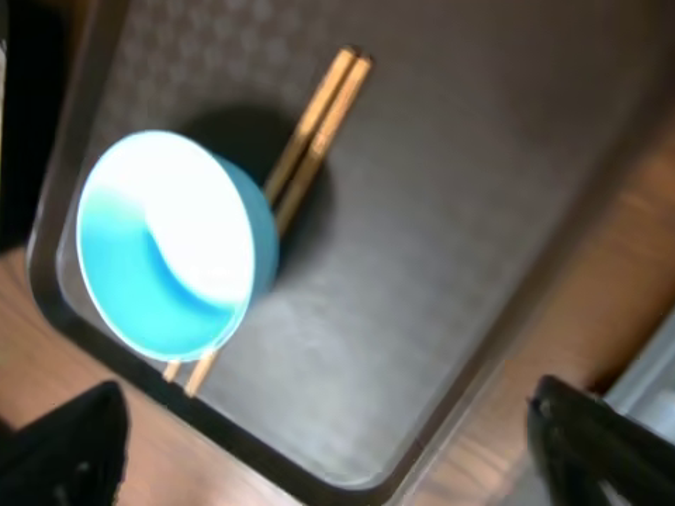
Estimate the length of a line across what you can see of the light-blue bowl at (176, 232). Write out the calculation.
Real size: about 11.8 cm
Edge pixels: (105, 321), (232, 164)
Size in pixels = sqrt((232 - 105)^2 + (321 - 164)^2) = 202 px
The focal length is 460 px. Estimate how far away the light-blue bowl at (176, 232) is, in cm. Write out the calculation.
Distance = focal length * real size / size in pixels = 460 * 11.8 / 202 = 26.9 cm
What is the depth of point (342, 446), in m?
0.286
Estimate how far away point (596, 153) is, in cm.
21.4
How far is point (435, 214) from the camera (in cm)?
24.2
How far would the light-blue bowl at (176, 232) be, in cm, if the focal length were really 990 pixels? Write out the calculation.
Distance = focal length * real size / size in pixels = 990 * 11.8 / 202 = 57.8 cm
